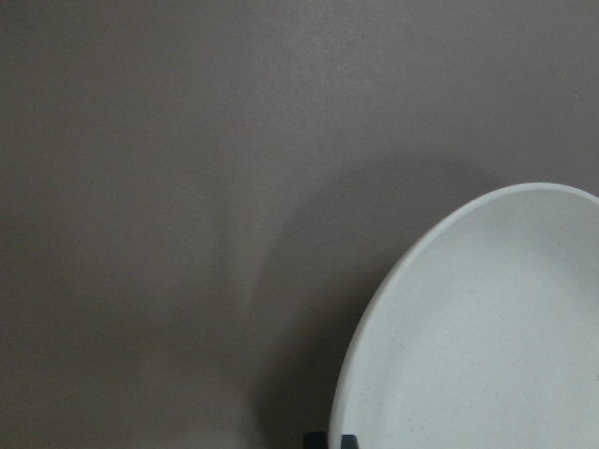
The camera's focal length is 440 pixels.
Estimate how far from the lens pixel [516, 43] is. 25.7 cm
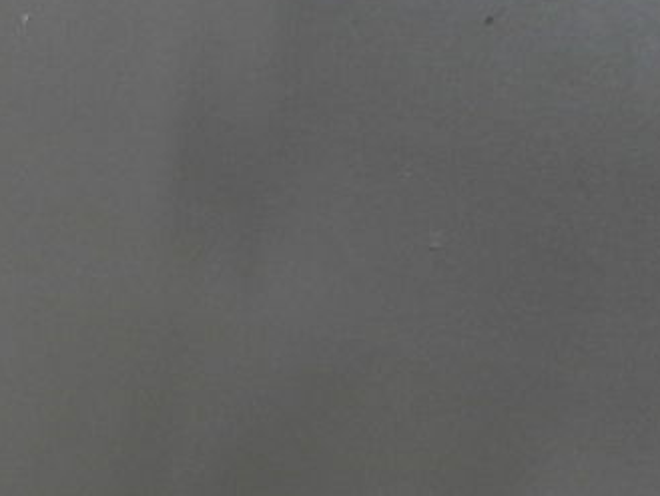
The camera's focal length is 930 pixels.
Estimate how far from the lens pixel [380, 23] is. 38.3 cm
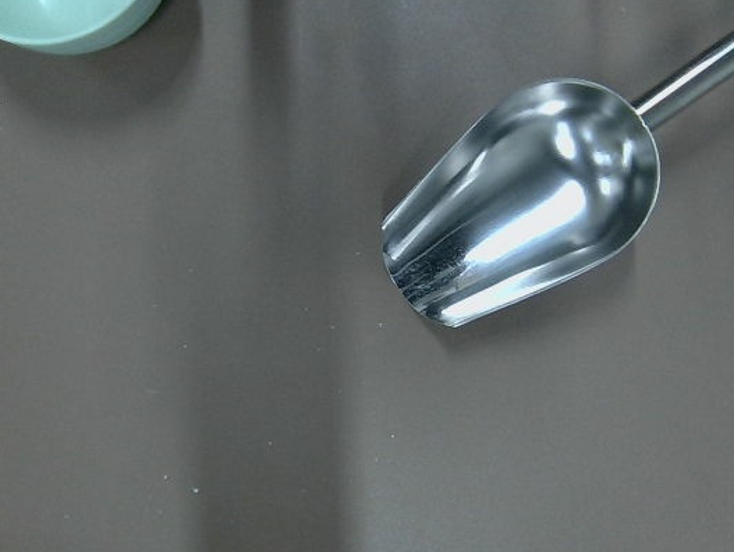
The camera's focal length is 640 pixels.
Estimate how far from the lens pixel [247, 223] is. 37.4 cm
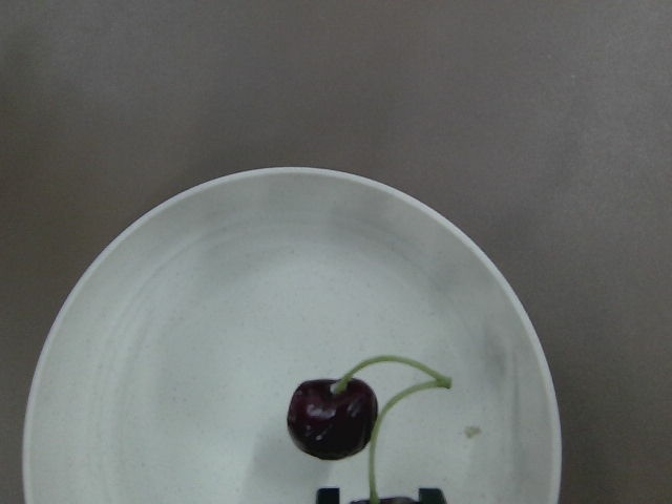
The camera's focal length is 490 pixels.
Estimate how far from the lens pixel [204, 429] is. 20.2 cm
